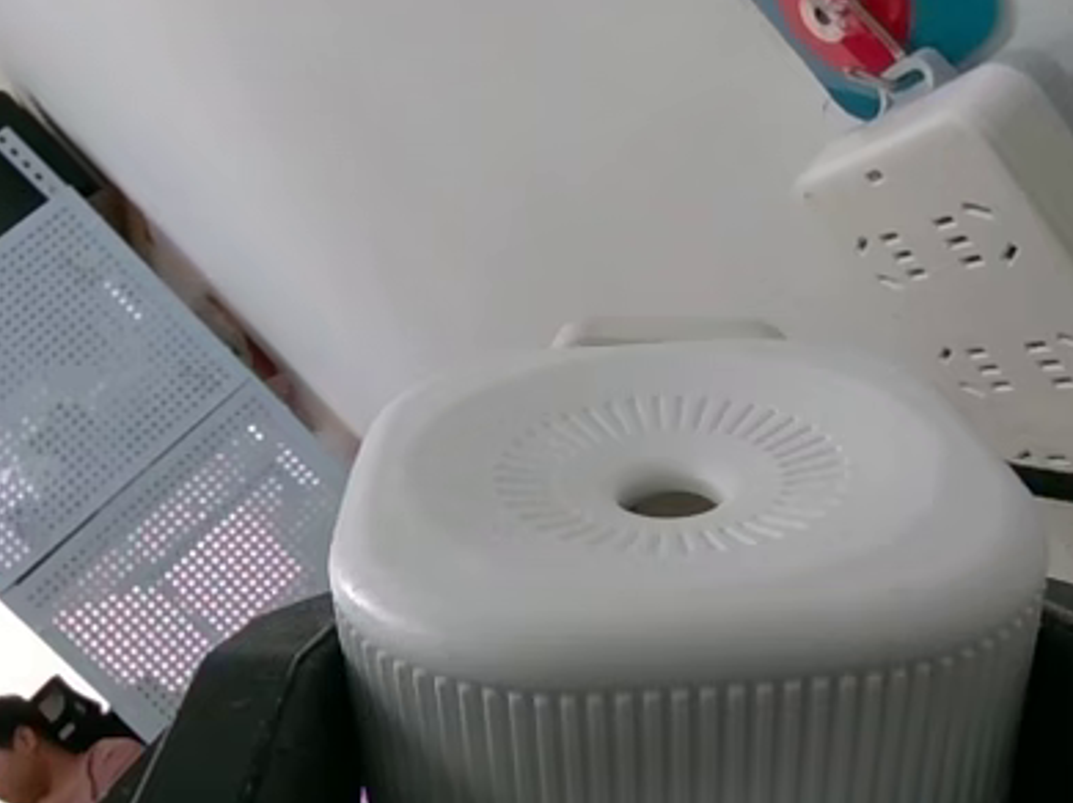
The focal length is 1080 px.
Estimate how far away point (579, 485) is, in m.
0.091
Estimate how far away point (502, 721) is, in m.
0.074
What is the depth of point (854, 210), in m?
0.270
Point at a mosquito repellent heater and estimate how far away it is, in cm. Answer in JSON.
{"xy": [691, 669], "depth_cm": 7.1}
